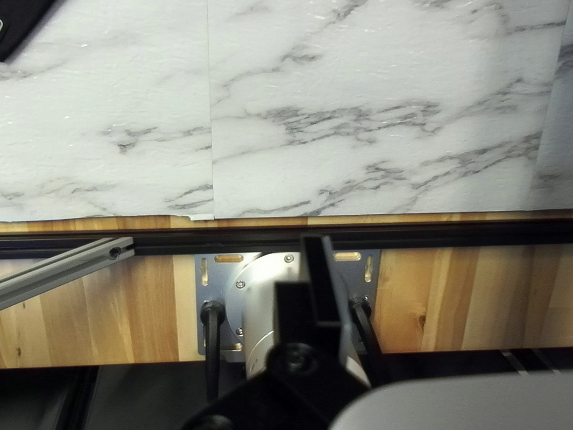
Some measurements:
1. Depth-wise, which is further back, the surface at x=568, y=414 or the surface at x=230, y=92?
the surface at x=230, y=92
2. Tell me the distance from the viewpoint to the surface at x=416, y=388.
roughly 7.9 centimetres
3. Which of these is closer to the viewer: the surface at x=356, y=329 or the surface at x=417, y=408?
the surface at x=417, y=408
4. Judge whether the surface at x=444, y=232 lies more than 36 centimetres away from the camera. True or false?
true
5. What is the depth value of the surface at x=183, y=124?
roughly 50.2 centimetres
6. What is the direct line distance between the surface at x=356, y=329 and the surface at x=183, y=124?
roughly 25.7 centimetres
